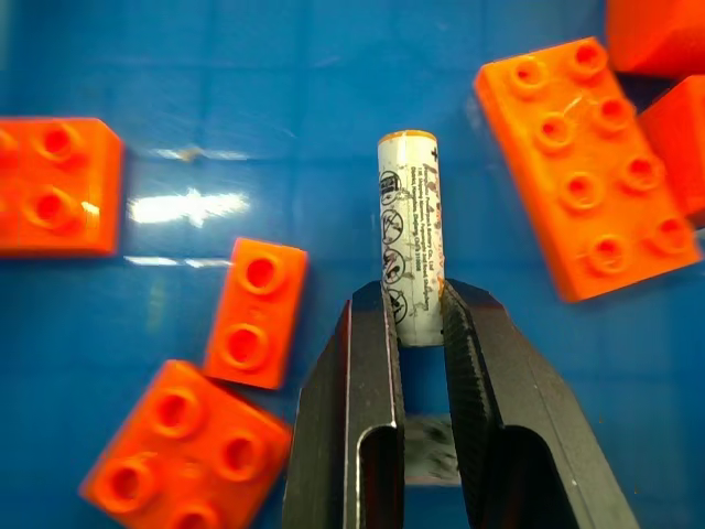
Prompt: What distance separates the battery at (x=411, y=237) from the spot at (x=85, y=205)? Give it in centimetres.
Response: About 7.3 centimetres

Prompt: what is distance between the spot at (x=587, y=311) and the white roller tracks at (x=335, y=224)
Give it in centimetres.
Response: No white roller tracks in view

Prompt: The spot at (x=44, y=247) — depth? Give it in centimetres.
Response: About 9.3 centimetres

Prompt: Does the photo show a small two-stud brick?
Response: Yes

